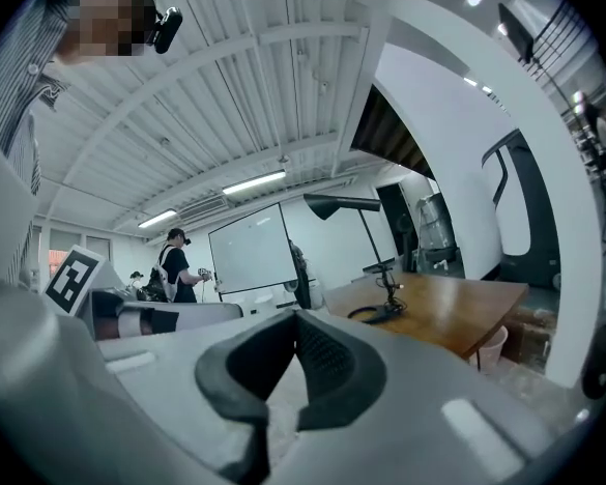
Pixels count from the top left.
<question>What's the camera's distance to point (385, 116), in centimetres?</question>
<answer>176.8</answer>
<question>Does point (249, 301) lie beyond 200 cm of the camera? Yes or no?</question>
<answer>yes</answer>
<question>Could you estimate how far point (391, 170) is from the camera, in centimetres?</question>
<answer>405.0</answer>
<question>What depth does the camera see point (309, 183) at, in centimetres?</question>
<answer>379.8</answer>
